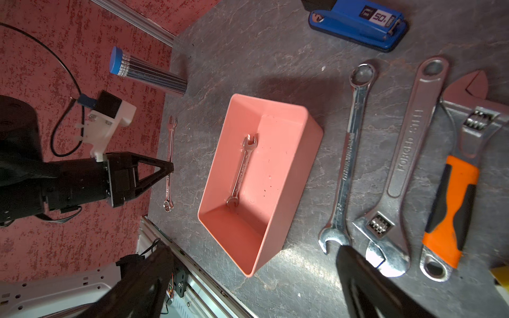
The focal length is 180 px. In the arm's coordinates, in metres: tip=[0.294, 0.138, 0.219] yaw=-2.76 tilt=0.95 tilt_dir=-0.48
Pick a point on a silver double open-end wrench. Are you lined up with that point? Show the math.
Silver double open-end wrench: pixel (250, 144)
Where the gripper would land if it went straight down: (353, 220)
Offset right in the picture ≈ -0.175 m
Offset up in the picture ≈ 0.127 m
Picture right, in the arm's axes = (cos(yaw), sin(yaw)) = (cos(-2.76), sin(-2.76)) = (-0.928, -0.372)
Picture up, in the arm's axes = (-sin(yaw), cos(yaw)) = (0.372, -0.928)
Move = offset right * picture right + offset up * picture up = -0.175 * (-0.928, -0.372) + 0.127 * (0.372, -0.928) = (0.210, -0.053) m
Target = tip + move = (0.294, 0.138) + (0.210, -0.053) = (0.504, 0.085) m
Length of the move = sqrt(0.210^2 + (-0.053)^2) = 0.217 m
Lined up (within 0.02 m)? 0.217 >= 0.02, so no
